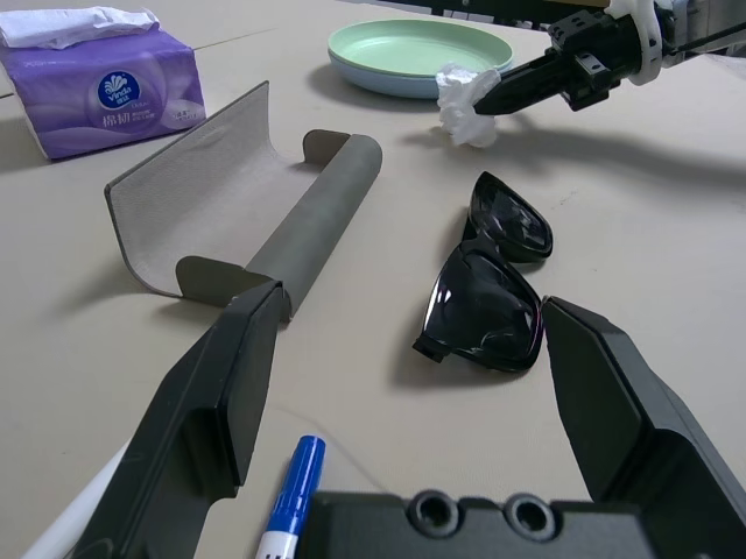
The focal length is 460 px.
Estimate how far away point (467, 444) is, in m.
0.179
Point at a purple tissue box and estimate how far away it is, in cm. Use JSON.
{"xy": [99, 93], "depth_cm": 32.0}
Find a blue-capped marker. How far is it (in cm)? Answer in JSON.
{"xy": [288, 515], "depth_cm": 14.2}
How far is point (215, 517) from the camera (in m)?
0.156
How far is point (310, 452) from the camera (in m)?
0.161
